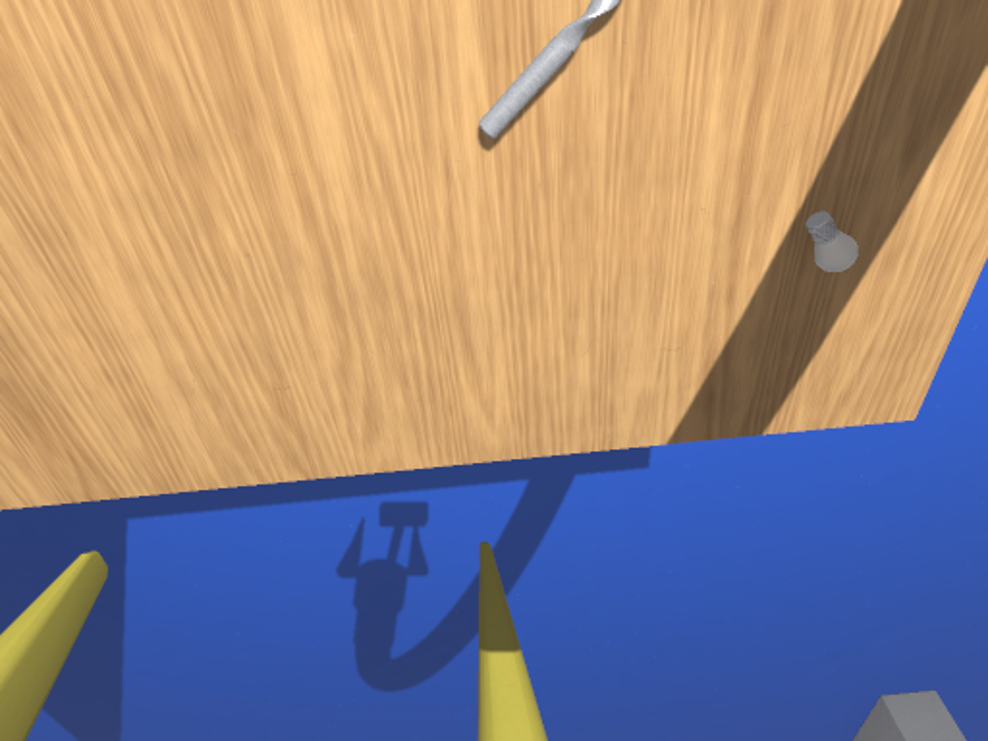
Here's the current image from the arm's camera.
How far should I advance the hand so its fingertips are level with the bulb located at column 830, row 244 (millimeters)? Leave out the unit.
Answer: 262
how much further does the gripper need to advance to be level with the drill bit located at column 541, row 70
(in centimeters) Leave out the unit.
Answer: 26.1
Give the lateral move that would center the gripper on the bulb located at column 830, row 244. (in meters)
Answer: right 0.245
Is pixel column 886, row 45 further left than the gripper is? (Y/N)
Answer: N
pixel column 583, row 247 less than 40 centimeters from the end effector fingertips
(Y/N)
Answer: Y
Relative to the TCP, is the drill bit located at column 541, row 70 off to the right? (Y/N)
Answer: Y
